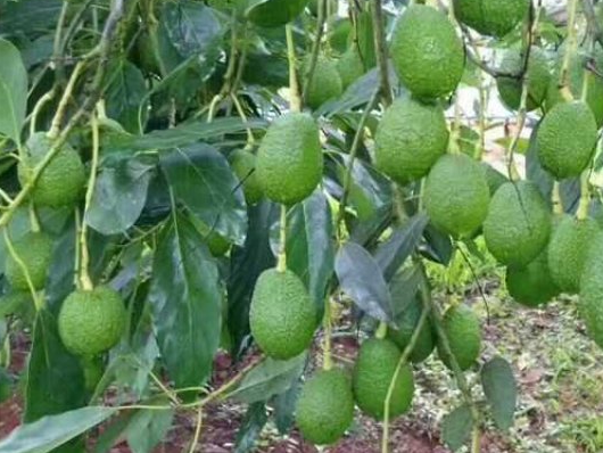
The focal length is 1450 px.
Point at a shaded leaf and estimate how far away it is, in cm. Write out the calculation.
Position in the image: (363, 281)
Endpoints: (343, 245), (387, 321)
Size in pixels = sqrt((387 - 343)^2 + (321 - 245)^2) = 88 px
Physical size ≈ 7.7 cm
Depth = focal length * physical size / size in pixels = 1450 * 7.7 / 88 = 126.9 cm
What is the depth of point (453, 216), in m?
1.110
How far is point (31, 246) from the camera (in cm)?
131.4
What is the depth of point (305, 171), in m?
1.151
